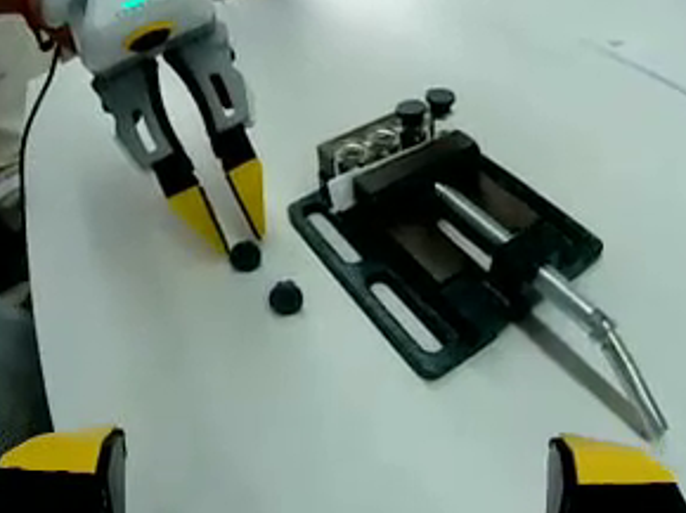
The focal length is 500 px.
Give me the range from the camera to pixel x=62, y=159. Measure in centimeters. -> Approximately 41.7 centimeters.
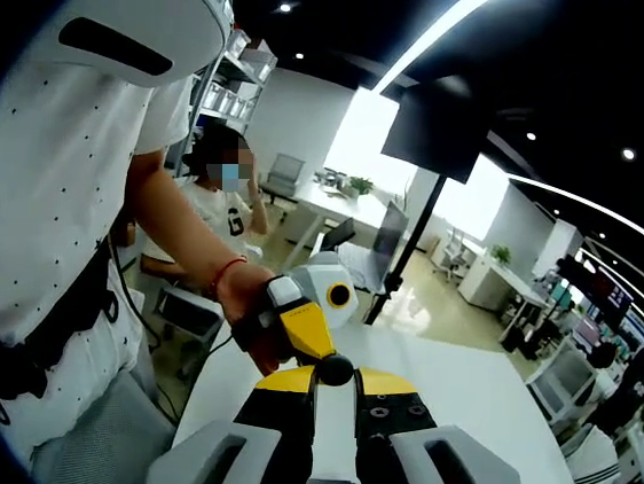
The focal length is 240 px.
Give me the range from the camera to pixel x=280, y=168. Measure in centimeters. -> Approximately 346.6 centimeters.
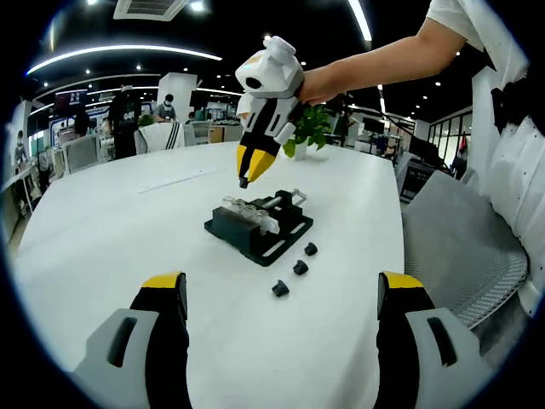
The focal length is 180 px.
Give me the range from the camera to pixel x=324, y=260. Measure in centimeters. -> Approximately 24.4 centimeters.
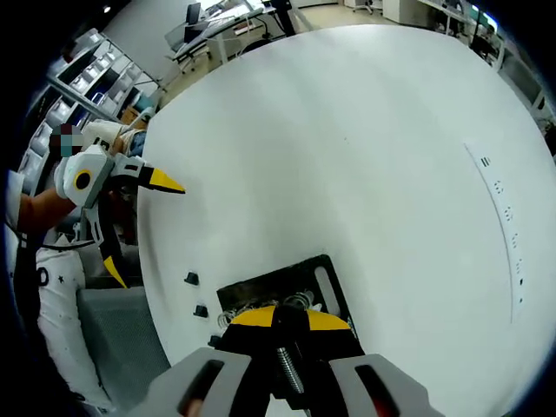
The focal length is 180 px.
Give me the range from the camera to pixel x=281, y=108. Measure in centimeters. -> Approximately 23.8 centimeters.
